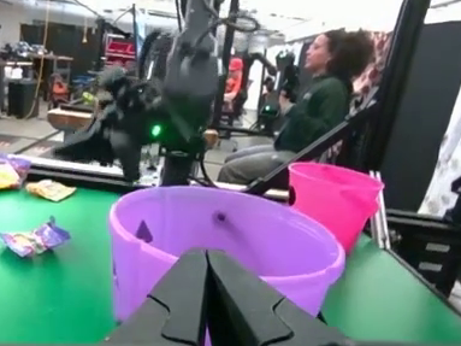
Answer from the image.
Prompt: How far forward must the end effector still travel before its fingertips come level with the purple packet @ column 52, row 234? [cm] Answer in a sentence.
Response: To be level with the purple packet @ column 52, row 234, the gripper must still advance 36.3 cm.

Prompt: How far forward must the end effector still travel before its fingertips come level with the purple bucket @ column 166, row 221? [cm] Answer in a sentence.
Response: To be level with the purple bucket @ column 166, row 221, the gripper must still advance 25.3 cm.

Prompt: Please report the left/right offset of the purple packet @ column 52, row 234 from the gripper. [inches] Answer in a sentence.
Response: Measured left/right from the fingertips, the purple packet @ column 52, row 234 sits 6.6 in to the left.

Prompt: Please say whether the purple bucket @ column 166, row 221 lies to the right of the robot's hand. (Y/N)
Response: N

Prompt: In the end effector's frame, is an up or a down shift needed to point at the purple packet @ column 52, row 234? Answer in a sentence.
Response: To aim directly at the purple packet @ column 52, row 234, the end effector must shift, in its own frame, down.

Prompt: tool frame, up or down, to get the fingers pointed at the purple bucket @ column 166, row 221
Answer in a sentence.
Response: For pointing at the purple bucket @ column 166, row 221, the required vertical shift in the tool frame is down.

